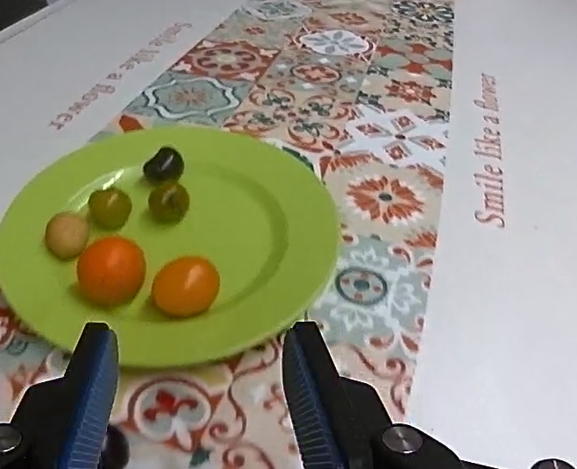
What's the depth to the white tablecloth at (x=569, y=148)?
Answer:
475 millimeters.
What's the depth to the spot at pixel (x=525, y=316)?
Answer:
321 millimeters.
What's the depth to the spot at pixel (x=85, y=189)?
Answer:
369 millimeters.
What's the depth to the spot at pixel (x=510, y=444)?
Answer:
256 millimeters.
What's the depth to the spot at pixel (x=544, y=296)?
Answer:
334 millimeters.
